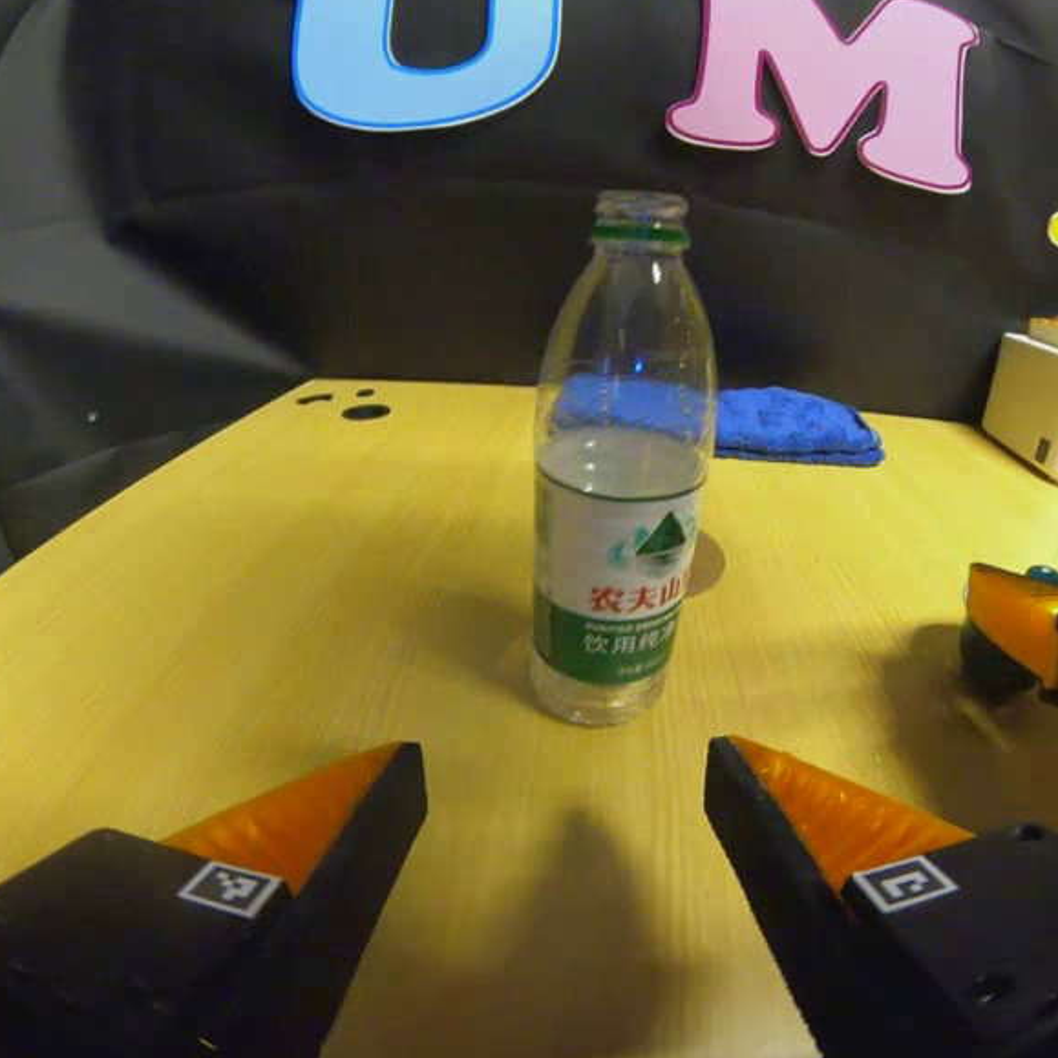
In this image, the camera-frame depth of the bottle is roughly 6.8 inches.
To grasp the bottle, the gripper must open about 2.2 inches.
